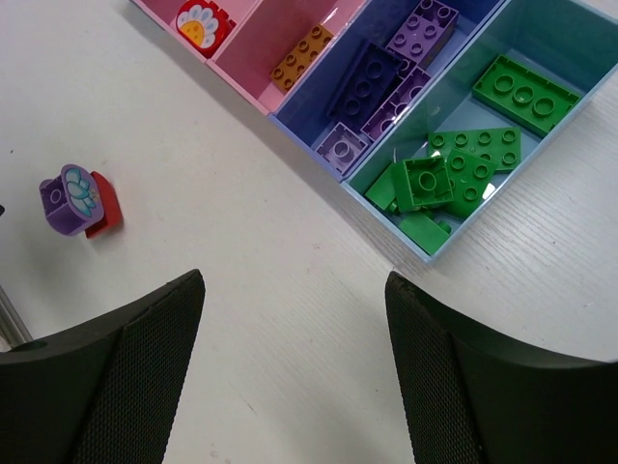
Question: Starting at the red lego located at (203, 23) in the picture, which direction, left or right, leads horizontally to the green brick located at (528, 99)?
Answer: right

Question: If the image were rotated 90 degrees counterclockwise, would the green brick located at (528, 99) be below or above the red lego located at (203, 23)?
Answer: above

